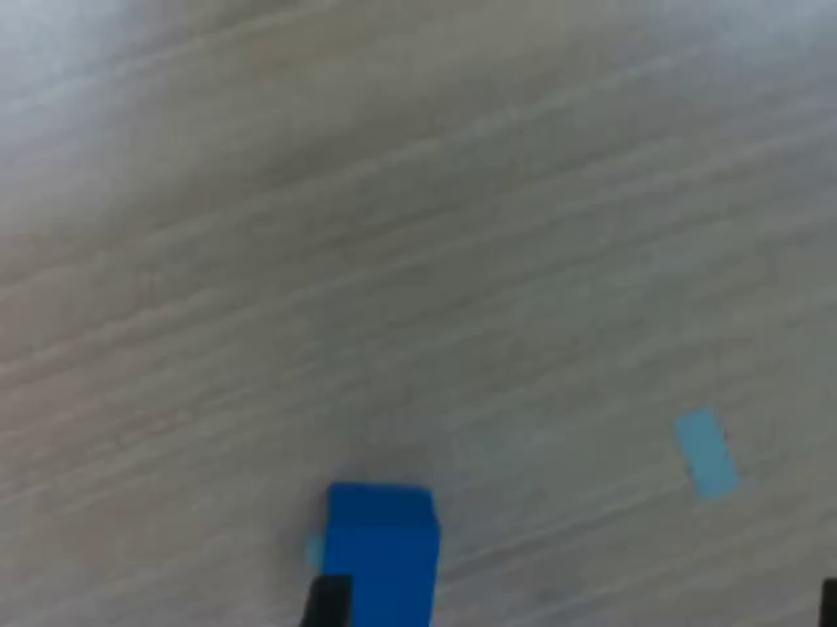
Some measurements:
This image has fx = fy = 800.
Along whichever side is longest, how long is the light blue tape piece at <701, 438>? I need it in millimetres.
23 millimetres.

